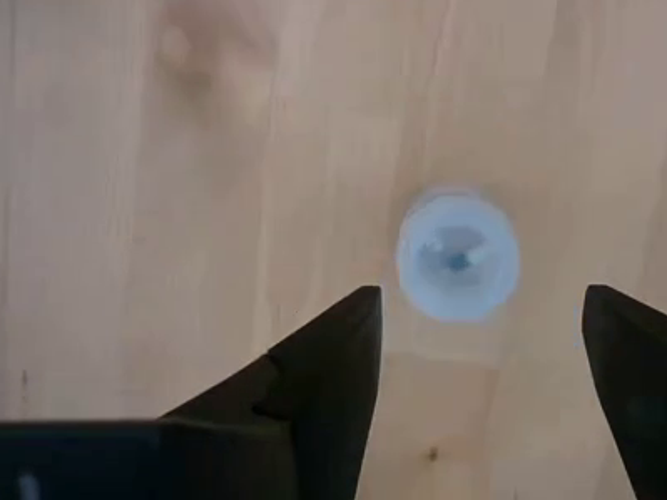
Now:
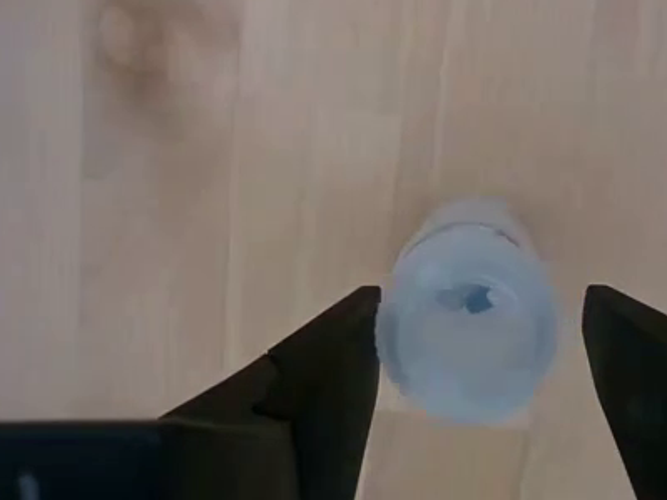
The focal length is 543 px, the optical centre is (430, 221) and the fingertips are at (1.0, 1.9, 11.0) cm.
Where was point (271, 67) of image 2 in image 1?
[300, 79]
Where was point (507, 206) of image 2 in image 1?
[481, 192]
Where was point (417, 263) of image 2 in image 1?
[411, 235]
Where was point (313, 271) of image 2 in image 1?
[328, 249]
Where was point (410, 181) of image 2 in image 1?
[406, 172]
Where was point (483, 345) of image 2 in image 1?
[463, 292]
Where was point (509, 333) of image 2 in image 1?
[480, 283]
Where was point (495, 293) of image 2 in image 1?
[472, 255]
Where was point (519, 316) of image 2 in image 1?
[489, 274]
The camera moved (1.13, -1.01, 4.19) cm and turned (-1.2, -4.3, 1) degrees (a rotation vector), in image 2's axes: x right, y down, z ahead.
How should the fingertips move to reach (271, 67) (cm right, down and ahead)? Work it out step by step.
Same point in image 1: (300, 79)
Lens distortion: small
Without the rotation = (300, 79) rotated by (1.2, 4.3, -1) degrees = (339, 71)
Parallax in x = 339 − 271 = 68 px
Pixels from centre = 339 − 430 = -91 px
Depth = (focal length × move right − pixels from centre × move ahead) / parallax = (543 × 1.13 − (-91) × 4.19) / 68 = (613.59 − (-381.29)) / 68 = 994.88 / 68 = 14.6 cm
Right of the camera = (x − centre x) × depth / focal length = (271 − 430) × 14.6 / 543 = -4.3 cm
Down from the camera = (y − centre y) × depth / focal length = (67 − 221) × 14.6 / 543 = -4.1 cm
Offset = (right, down, depth) − fingertips = (-4.3, -4.1, 14.6) − (1.0, 1.9, 11.0) = (-5.3, -6.0, 3.6) cm
If I closed now, would that point be between the fingertips? no
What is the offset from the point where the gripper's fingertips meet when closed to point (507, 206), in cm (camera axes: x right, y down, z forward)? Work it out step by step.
Same point in image 1: (481, 192)
Lens distortion: small
Without the rotation = (481, 192) rotated by (1.2, 4.3, -1) degrees = (522, 179)
Parallax in y = 179 − 206 = -27 px
Pixels from centre = 179 − 221 = -42 px
Depth = (focal length × move down − pixels from centre × move ahead) / parallax = (543 × (-1.01) − (-42) × 4.19) / (-27) = (-548.43 − (-175.98)) / (-27) = -372.45 / (-27) = 13.8 cm
Right of the camera = (x − centre x) × depth / focal length = (507 − 430) × 13.8 / 543 = 2.0 cm
Down from the camera = (y − centre y) × depth / focal length = (206 − 221) × 13.8 / 543 = -0.4 cm
Offset = (right, down, depth) − fingertips = (2.0, -0.4, 13.8) − (1.0, 1.9, 11.0) = (1.0, -2.3, 2.8) cm
If I closed now, would that point be between the fingertips? no
